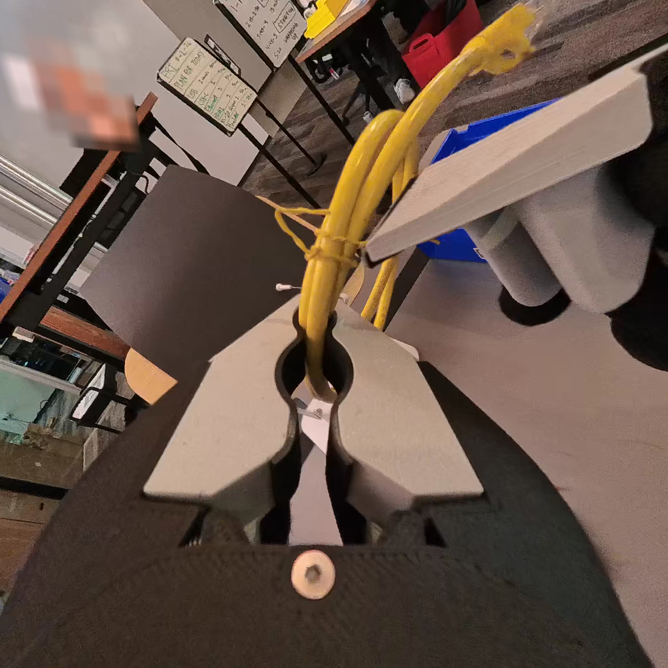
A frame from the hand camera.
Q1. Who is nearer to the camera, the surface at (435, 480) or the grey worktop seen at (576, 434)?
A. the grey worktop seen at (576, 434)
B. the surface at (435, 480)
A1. B

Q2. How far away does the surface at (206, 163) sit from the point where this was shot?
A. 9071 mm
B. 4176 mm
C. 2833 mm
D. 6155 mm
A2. B

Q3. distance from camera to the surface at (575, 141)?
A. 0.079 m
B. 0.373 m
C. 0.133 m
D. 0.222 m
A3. A

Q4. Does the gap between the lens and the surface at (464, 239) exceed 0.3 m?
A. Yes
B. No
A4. A

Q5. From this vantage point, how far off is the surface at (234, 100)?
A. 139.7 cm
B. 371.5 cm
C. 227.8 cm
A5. A

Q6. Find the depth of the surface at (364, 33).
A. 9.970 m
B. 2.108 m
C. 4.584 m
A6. B

